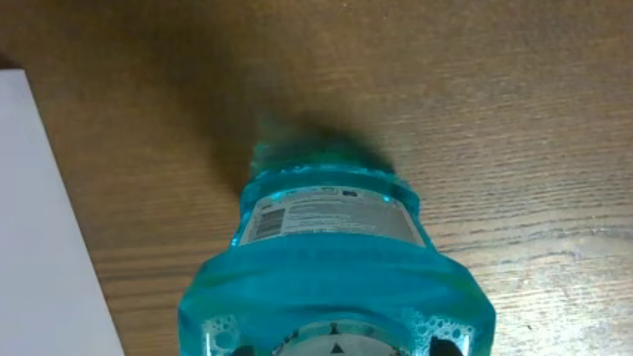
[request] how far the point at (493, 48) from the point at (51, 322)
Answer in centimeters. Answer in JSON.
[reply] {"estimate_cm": 22.7}
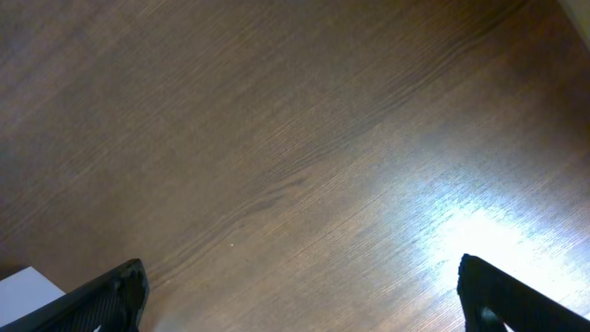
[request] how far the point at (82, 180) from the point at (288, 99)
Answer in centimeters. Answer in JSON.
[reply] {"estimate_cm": 28.3}
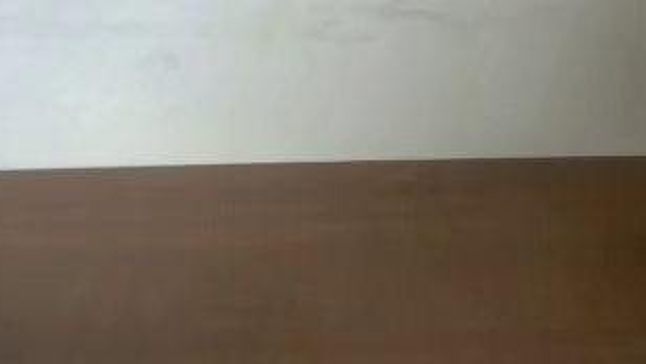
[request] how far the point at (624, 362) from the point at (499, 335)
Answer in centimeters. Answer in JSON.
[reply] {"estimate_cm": 6.9}
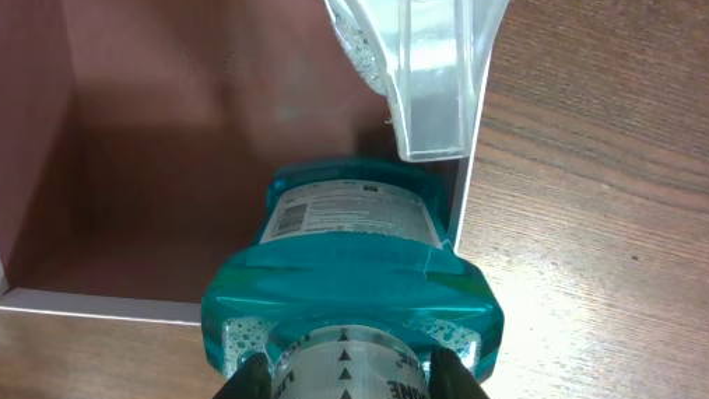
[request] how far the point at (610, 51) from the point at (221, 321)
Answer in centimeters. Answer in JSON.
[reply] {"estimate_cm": 23.1}
